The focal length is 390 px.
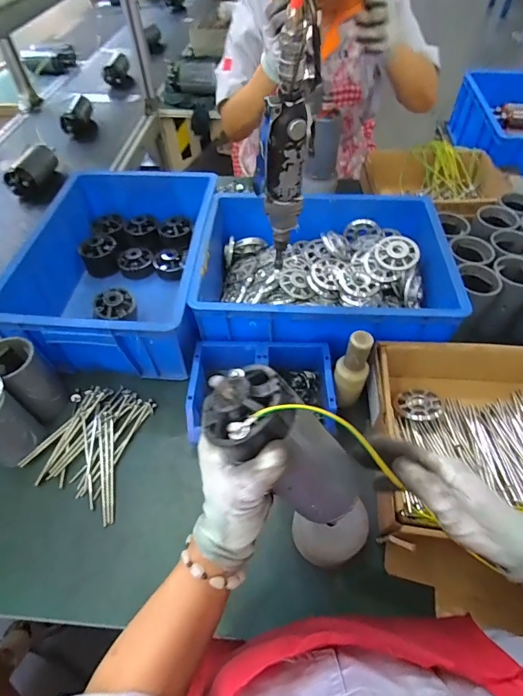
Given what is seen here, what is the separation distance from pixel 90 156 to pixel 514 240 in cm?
124.7

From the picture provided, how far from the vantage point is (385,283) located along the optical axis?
2.356 feet

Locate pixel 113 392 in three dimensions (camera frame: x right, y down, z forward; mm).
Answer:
(-244, 74, 636)

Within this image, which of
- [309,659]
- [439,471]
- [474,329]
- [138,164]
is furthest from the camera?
[138,164]

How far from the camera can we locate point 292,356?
0.655m

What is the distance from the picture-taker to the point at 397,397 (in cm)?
60.0

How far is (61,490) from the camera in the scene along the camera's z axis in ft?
1.784

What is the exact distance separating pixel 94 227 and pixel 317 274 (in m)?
0.490

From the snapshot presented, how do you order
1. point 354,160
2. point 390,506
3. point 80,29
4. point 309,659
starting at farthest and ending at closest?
point 80,29
point 354,160
point 390,506
point 309,659

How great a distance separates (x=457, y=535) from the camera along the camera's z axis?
0.311m

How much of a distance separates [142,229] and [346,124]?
0.592m

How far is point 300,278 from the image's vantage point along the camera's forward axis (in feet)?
2.321

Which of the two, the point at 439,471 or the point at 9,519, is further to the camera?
the point at 9,519

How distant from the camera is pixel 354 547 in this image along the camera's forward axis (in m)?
0.460

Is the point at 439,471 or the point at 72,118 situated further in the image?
the point at 72,118

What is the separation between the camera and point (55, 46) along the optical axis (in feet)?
5.038

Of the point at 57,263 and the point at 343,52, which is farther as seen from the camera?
the point at 343,52

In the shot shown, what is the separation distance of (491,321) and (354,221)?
0.309 meters

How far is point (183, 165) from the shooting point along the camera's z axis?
4.982ft

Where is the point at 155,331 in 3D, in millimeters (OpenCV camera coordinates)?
(-152, -24, 554)

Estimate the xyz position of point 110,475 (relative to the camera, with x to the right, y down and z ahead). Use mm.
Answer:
(-215, 183, 550)

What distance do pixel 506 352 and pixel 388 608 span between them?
0.388 m

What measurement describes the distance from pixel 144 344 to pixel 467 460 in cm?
49.5
